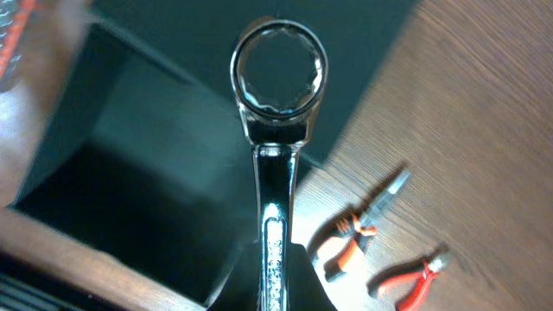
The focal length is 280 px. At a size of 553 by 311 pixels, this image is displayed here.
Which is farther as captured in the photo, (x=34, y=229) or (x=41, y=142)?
(x=34, y=229)

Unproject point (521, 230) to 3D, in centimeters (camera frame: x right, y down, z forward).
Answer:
(29.8, 9.1, 33.4)

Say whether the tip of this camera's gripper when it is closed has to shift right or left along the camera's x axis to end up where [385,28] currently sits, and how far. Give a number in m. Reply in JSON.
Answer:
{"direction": "right", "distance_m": 0.100}

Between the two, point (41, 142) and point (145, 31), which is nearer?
point (145, 31)

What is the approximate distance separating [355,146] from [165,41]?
8.15 inches

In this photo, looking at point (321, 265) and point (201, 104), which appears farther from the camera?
point (321, 265)

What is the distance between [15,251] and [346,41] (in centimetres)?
46.4

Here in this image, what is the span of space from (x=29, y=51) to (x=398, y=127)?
0.38 metres

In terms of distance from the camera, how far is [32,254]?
1.171 ft

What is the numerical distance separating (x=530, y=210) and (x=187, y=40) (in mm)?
411

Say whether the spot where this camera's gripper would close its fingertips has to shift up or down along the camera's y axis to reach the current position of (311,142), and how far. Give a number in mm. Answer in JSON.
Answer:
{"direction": "up", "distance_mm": 44}

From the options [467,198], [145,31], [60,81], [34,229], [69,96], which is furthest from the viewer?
[34,229]

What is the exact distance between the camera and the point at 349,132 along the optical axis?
29.6cm

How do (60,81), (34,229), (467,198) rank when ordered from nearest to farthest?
(60,81)
(467,198)
(34,229)

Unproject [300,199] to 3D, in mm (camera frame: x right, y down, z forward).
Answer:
(30, 52, 324)

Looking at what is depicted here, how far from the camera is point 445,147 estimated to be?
0.985 feet

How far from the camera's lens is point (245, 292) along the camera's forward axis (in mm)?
63

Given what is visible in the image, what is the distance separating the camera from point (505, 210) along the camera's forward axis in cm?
32.6

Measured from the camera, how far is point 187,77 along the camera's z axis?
0.20 metres

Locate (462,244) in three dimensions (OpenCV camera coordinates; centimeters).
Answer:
(23.3, 11.1, 34.2)

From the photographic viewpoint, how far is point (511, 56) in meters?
0.27

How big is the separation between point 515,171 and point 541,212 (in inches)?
2.70

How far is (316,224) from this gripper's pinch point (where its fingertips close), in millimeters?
250

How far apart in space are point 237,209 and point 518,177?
320 millimetres

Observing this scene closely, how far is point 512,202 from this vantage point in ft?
1.06

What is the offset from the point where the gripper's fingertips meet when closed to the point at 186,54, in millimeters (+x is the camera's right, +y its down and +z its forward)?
(-63, -107, 107)

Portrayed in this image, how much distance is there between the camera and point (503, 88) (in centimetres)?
27.9
